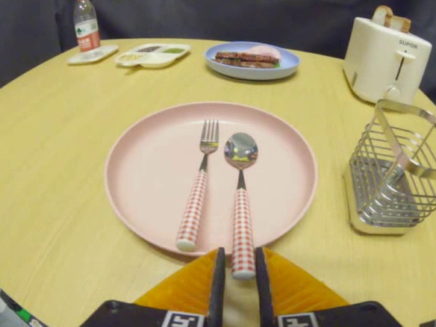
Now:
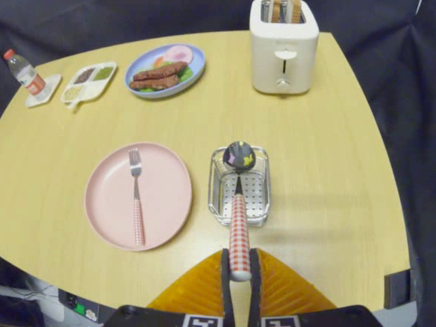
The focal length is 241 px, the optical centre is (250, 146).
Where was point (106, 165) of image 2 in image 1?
[159, 121]
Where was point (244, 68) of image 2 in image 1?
[339, 77]
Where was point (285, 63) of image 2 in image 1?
[401, 67]
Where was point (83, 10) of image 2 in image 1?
out of view
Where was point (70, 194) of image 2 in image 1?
[78, 150]
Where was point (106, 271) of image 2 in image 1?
[89, 286]
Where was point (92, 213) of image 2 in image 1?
[107, 175]
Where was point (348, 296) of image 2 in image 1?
out of view
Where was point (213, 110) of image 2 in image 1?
[312, 104]
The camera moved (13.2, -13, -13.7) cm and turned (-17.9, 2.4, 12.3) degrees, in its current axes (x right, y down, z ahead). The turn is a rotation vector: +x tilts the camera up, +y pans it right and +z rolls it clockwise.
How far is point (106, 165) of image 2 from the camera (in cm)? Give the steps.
In image 1: (159, 121)
Lens distortion: too large to triangulate
Estimated depth ≈ 38.3 cm
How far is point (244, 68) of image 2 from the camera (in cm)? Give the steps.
In image 1: (339, 77)
Lens distortion: too large to triangulate
Estimated depth ≈ 55.5 cm
